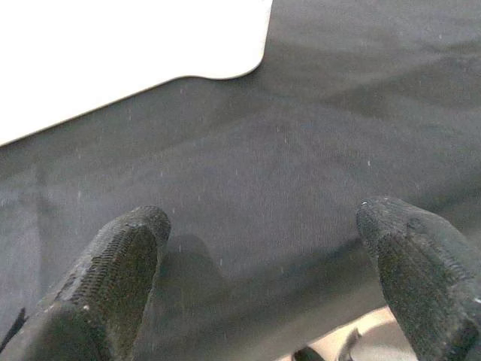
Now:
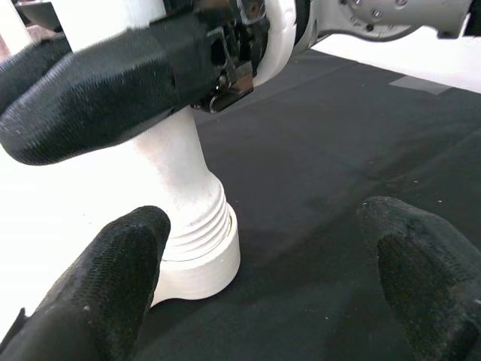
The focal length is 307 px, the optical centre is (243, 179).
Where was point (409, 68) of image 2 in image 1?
out of view
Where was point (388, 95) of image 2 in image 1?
out of view
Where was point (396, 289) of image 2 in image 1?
on the gripper
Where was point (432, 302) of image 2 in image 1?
on the gripper
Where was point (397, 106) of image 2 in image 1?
out of view
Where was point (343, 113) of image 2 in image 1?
out of view
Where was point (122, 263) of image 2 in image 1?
on the gripper
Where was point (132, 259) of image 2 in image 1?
on the gripper
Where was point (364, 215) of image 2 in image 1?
on the gripper
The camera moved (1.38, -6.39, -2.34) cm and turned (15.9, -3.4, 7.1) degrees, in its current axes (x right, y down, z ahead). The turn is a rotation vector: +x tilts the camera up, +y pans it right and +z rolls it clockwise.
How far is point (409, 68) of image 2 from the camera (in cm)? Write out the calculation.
Match in image 1: out of view, so can't triangulate
Depth by eye ≈ 47.7 cm
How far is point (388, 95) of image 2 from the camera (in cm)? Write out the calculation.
Match in image 1: out of view, so can't triangulate
Depth by eye ≈ 44.2 cm
